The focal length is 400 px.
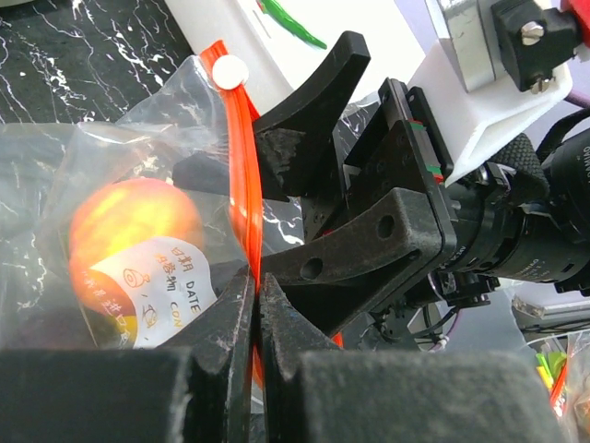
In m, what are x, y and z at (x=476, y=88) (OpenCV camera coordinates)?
(0.061, -0.045, 0.139)

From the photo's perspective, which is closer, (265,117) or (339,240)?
(339,240)

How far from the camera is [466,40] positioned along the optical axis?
4.91 inches

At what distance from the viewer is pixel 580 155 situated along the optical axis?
0.556ft

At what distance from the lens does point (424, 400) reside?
1.27 inches

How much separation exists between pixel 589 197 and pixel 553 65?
0.069 metres

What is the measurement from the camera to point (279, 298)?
0.358 ft

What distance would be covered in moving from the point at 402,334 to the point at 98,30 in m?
0.563

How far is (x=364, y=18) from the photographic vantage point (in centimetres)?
64.5

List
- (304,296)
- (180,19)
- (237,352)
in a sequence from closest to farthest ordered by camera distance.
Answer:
(237,352)
(304,296)
(180,19)

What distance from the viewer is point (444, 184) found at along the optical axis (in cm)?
15.2

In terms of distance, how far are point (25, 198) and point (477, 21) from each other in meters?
0.368

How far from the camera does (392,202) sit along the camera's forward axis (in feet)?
0.428

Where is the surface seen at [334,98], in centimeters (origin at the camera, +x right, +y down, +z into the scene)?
(1.8, -5.7, 18.8)

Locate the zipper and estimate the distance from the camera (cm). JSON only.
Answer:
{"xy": [246, 185], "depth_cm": 14.1}

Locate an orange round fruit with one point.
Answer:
[135, 222]

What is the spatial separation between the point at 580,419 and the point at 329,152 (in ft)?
3.012

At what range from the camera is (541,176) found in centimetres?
18.1

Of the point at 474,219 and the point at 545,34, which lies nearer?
the point at 545,34
